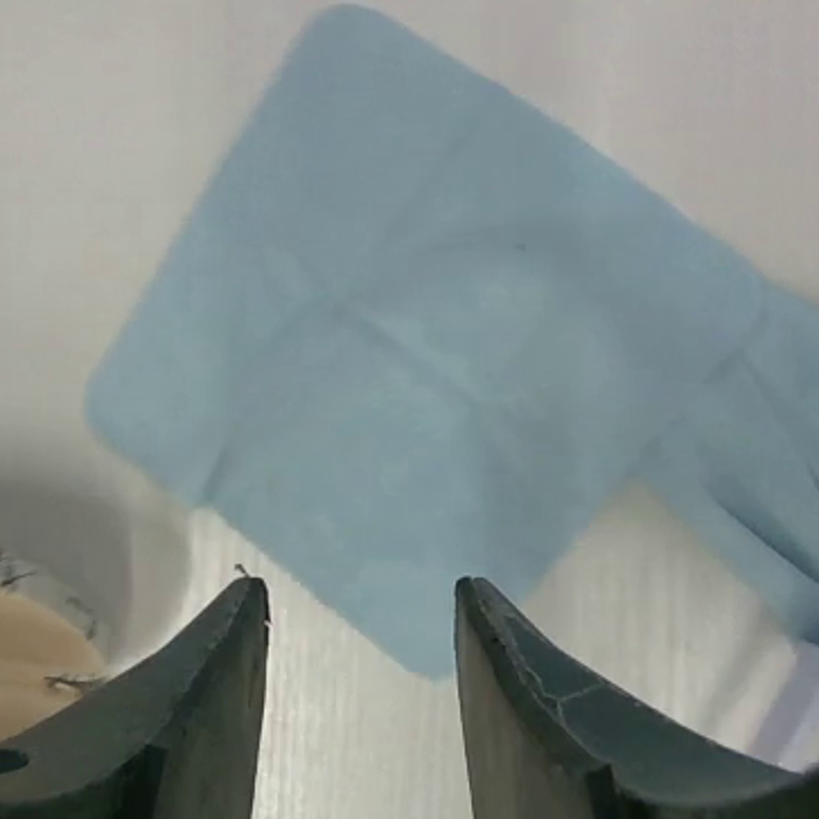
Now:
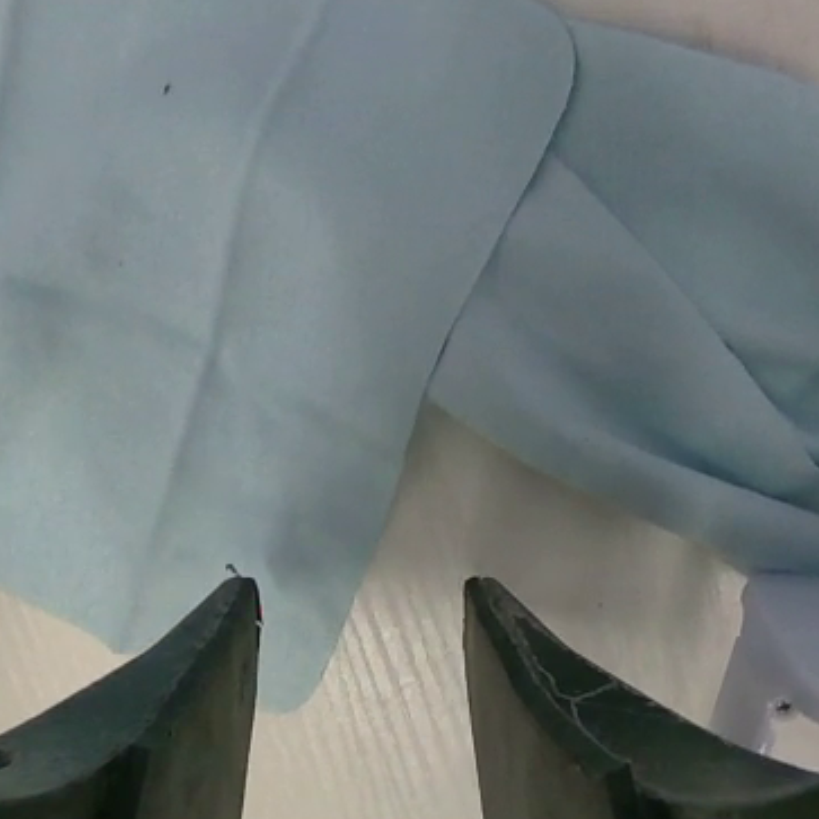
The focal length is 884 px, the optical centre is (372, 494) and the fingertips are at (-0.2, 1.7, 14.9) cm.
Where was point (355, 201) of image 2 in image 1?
[611, 346]
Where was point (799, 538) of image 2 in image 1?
out of view
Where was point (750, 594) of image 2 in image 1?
[799, 647]
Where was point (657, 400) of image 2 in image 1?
[771, 509]
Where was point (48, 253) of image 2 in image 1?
[397, 316]
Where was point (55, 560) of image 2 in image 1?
[299, 524]
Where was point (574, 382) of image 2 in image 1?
[723, 485]
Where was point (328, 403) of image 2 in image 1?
[550, 461]
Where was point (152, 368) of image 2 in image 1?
[433, 408]
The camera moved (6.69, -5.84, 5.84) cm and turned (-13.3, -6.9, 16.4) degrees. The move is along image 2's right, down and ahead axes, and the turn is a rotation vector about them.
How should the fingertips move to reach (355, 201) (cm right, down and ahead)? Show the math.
Same point in image 1: (611, 346)
Lens distortion: small
Corrected for the turn = (611, 346) rotated by (13.3, 6.9, -16.4) degrees = (663, 26)
Parallax in x = 663 - 355 = 308 px
Pixels from centre = 663 - 372 = 291 px
Depth = (focal length * move right - pixels from centre * move ahead) / parallax = (884 * 6.69 - 291 * 5.84) / 308 = (5913.96 - 1699.44) / 308 = 4214.52 / 308 = 13.7 cm
Right of the camera = (x - centre x) * depth / focal length = (355 - 372) * 13.7 / 884 = -0.3 cm
Down from the camera = (y - centre y) * depth / focal length = (201 - 494) * 13.7 / 884 = -4.5 cm
Offset = (right, down, depth) - fingertips = (-0.3, -4.5, 13.7) - (-0.2, 1.7, 14.9) = (-0.1, -6.2, -1.2) cm
Between the fingers? no
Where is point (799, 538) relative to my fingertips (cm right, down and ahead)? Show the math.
Same point in image 1: out of view, so can't triangulate
Estimated depth ~ 13.2 cm
Right of the camera = (x - centre x) * depth / focal length = (799 - 372) * 13.2 / 884 = 6.4 cm
Down from the camera = (y - centre y) * depth / focal length = (538 - 494) * 13.2 / 884 = 0.7 cm
Offset = (right, down, depth) - fingertips = (6.4, 0.7, 13.2) - (-0.2, 1.7, 14.9) = (6.6, -1.0, -1.7) cm
Between the fingers? no
